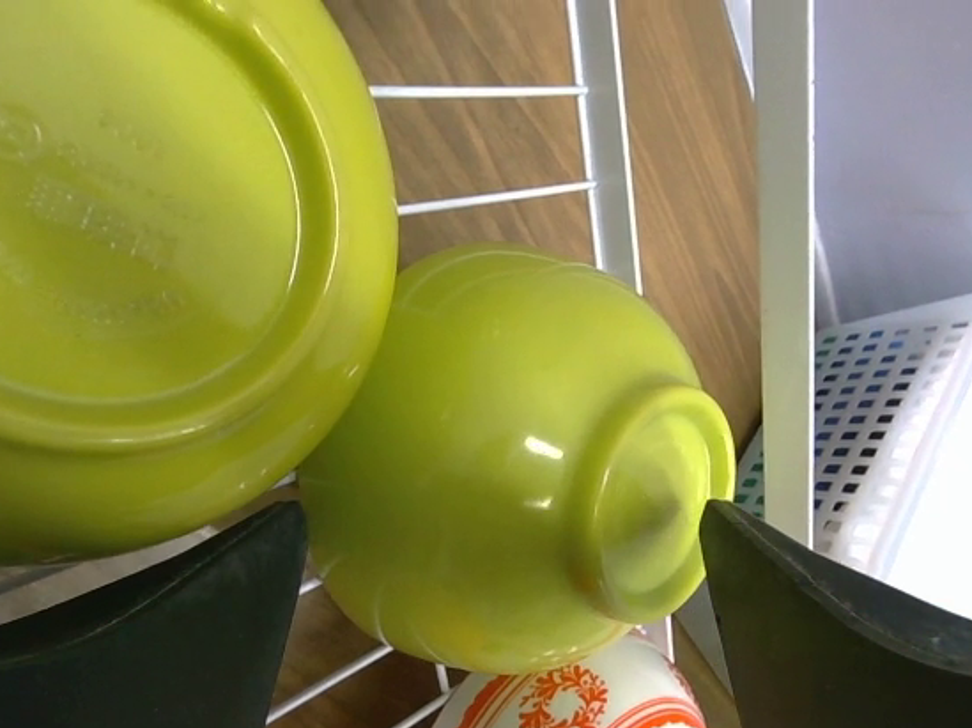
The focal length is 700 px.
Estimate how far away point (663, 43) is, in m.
0.284
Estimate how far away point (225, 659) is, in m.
0.111
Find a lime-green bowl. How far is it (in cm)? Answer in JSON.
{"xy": [516, 477], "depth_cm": 13.1}
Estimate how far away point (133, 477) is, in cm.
8.8
